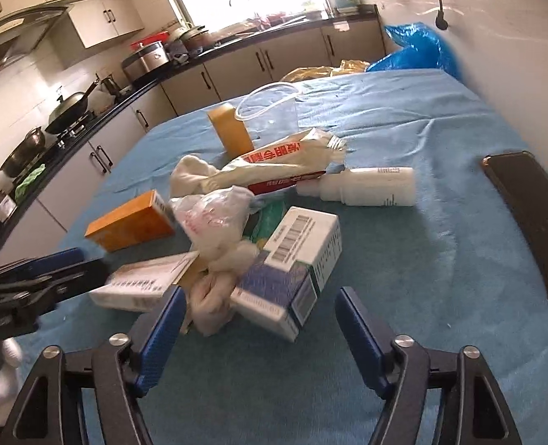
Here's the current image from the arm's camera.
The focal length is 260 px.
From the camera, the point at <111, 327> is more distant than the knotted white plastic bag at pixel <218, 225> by 3.2 centimeters.
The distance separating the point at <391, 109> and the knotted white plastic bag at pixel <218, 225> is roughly 28.8 centimeters.
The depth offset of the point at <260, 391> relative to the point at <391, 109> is -16.9 centimeters.
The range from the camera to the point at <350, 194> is 19.2 centimeters.
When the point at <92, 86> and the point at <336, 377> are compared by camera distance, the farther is the point at <92, 86>.
